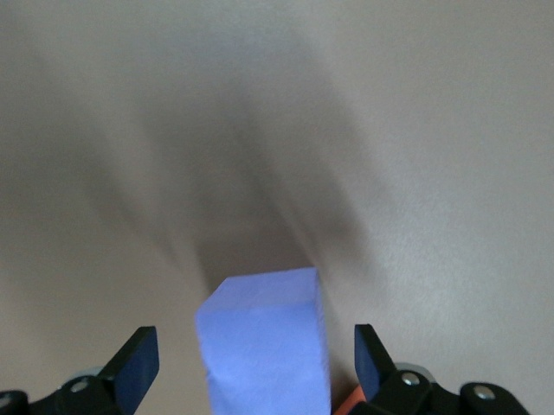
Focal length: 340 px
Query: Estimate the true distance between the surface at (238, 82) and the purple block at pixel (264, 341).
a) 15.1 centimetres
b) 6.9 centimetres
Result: a
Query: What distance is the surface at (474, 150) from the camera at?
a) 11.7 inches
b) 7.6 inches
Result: b
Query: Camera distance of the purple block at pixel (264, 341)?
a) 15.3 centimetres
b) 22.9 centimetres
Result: a
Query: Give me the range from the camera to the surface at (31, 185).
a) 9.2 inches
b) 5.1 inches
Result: a
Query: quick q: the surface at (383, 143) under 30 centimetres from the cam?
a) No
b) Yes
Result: b
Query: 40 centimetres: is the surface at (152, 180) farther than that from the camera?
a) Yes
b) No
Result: b
